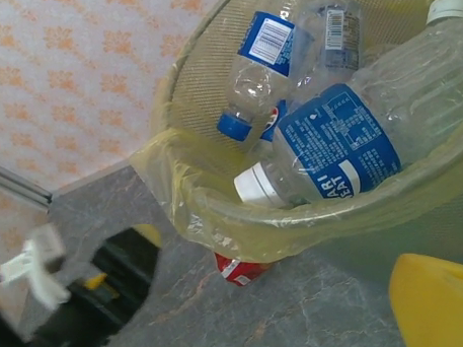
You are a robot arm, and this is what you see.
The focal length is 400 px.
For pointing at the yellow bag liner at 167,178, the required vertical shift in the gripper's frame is down.
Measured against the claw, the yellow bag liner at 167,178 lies left.
